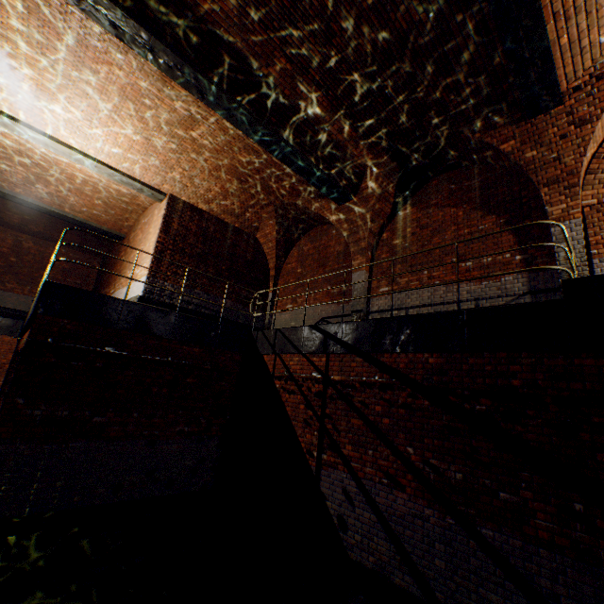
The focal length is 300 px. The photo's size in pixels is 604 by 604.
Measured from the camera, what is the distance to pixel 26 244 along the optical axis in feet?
50.1

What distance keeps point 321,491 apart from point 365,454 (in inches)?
52.2

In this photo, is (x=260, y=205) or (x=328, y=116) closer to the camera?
(x=328, y=116)

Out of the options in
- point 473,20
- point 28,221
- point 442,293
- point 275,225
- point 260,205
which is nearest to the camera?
point 473,20

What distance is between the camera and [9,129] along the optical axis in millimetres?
8148

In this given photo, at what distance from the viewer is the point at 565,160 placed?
20.1 ft

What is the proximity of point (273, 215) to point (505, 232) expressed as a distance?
7.50m

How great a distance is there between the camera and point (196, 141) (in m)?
8.42

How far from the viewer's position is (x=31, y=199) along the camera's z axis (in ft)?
38.7

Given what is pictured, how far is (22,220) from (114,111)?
35.3 feet

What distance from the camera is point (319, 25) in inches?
215

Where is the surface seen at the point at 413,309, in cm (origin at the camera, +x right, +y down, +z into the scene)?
(301, 19, 812)

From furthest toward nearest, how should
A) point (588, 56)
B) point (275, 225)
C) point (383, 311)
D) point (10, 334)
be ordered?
point (10, 334) > point (275, 225) > point (383, 311) > point (588, 56)

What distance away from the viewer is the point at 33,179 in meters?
11.0

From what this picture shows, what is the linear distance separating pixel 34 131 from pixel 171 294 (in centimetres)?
554

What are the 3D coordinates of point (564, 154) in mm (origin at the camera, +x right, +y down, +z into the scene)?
(5334, -2997, 6129)

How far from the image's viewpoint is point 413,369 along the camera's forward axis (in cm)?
535

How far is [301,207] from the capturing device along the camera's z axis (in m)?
10.7

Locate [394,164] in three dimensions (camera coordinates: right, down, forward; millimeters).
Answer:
(2566, -3790, 8336)

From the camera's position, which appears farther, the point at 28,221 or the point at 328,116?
the point at 28,221

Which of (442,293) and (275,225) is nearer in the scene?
(442,293)

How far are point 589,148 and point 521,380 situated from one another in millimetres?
5188

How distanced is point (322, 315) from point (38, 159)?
10732mm
